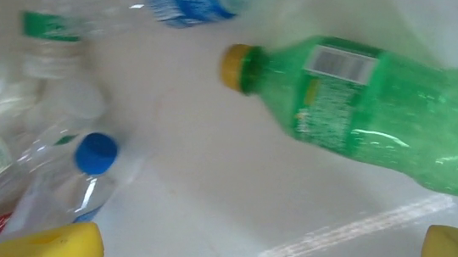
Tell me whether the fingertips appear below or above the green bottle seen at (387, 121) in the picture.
The fingertips appear below the green bottle seen at (387, 121) in the picture.

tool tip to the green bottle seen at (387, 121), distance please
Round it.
Close to 9 cm.

